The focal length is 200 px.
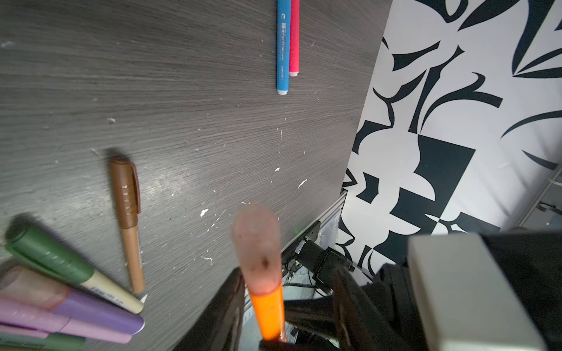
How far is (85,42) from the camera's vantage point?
4.78 inches

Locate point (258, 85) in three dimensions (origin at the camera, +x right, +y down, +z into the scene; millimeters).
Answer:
(-34, -96, 242)

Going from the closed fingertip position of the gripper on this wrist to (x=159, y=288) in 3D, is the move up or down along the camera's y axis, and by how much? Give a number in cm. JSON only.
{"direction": "down", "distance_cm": 8.0}

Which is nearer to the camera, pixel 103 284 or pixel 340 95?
pixel 103 284

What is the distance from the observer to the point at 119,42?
0.437 feet

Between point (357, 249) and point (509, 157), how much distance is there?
51.1 centimetres

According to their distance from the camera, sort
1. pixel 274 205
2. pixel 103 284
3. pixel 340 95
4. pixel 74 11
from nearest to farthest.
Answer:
pixel 74 11, pixel 103 284, pixel 274 205, pixel 340 95

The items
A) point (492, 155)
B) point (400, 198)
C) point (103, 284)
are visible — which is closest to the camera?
point (103, 284)

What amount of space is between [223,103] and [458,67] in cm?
58.9

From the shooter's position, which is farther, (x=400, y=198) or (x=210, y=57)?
(x=400, y=198)

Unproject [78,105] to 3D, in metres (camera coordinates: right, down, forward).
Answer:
(-0.136, -0.039, 0.128)

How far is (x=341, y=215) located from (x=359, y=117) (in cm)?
37.1

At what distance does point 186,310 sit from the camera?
0.902 ft

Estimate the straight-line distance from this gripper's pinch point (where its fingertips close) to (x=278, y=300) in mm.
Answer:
16

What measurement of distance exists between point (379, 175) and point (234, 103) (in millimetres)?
579

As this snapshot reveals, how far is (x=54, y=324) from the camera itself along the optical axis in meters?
0.15

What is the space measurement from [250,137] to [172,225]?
0.432 feet

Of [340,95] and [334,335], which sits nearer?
[334,335]

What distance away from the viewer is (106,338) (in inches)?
7.33

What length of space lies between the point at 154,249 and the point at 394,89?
2.160ft

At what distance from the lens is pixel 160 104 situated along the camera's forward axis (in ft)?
0.54

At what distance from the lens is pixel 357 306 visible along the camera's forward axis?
6.9 centimetres

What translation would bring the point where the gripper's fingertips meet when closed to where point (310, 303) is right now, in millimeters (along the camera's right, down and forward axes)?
(15, 30, 30)

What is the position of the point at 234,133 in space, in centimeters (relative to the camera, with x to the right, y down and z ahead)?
(-6.3, -3.9, 23.6)

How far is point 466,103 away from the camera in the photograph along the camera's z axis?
49.1 cm

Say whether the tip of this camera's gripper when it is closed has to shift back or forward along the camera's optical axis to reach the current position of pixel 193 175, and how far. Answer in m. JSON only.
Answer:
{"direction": "forward", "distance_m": 0.116}

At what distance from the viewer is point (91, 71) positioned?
128mm
